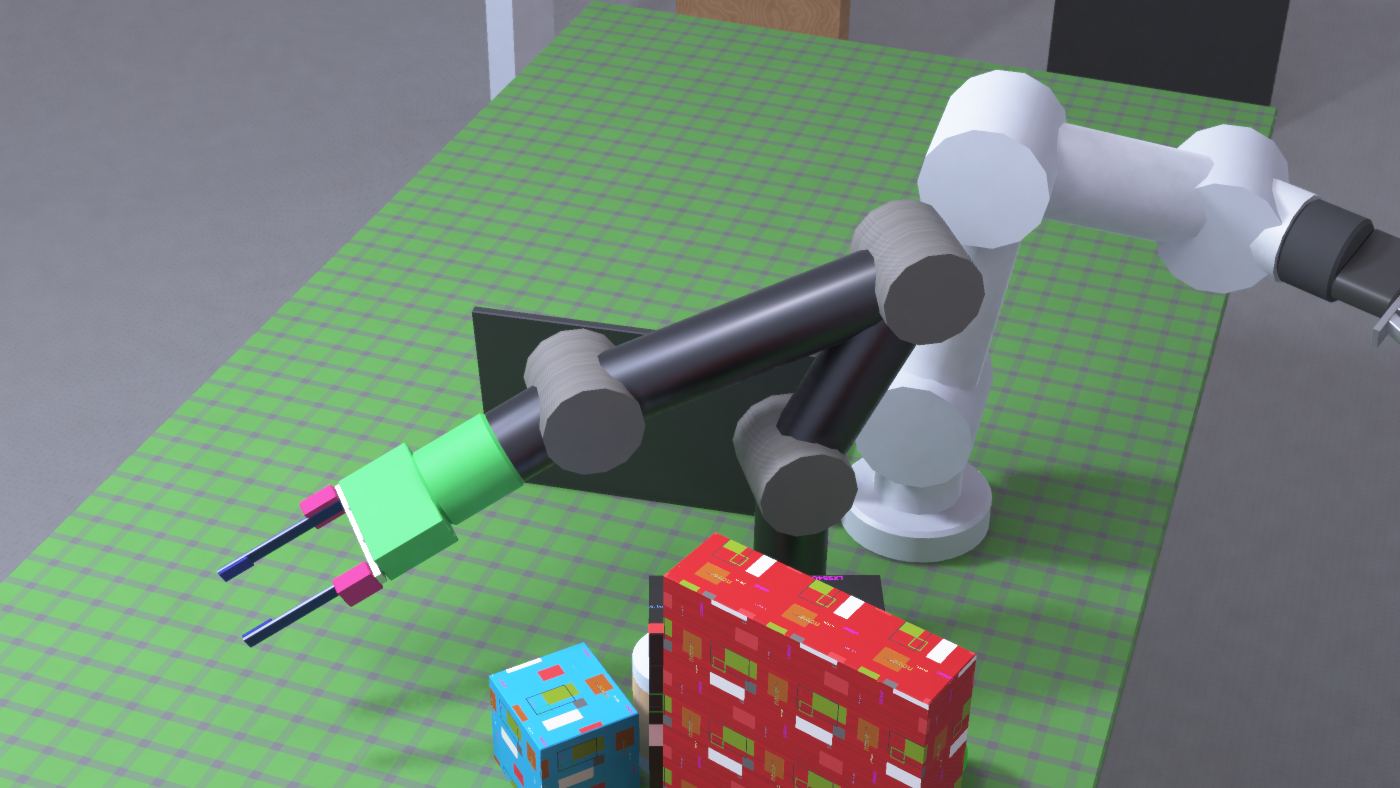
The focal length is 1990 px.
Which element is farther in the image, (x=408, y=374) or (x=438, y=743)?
(x=408, y=374)

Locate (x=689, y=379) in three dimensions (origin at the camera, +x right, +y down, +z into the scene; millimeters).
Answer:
(-8, -11, 1495)

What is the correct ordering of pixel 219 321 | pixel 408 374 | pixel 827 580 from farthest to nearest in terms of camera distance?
pixel 219 321
pixel 408 374
pixel 827 580

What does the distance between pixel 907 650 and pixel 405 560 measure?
1.537ft

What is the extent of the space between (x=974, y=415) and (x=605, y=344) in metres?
0.34

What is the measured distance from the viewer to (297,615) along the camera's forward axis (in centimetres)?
150.1

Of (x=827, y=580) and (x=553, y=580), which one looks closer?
(x=827, y=580)

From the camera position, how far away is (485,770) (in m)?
1.54

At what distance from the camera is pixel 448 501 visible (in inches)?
58.99

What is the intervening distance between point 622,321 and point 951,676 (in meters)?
0.97

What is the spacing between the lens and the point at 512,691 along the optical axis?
1485mm

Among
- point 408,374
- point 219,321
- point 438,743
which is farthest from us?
point 219,321

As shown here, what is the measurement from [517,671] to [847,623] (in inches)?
14.97

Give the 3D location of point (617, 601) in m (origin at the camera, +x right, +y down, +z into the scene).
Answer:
(-0.071, 0.178, 1.707)

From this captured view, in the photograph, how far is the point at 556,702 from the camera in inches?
58.11

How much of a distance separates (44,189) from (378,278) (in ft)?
7.08

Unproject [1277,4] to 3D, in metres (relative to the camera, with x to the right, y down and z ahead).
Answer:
(1.199, -0.809, 4.134)

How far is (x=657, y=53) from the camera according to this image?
2.62 meters

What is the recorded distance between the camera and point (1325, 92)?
14.709 feet

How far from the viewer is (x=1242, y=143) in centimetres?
167.7

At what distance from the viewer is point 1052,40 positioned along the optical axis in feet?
14.26

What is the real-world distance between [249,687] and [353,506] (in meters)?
0.20
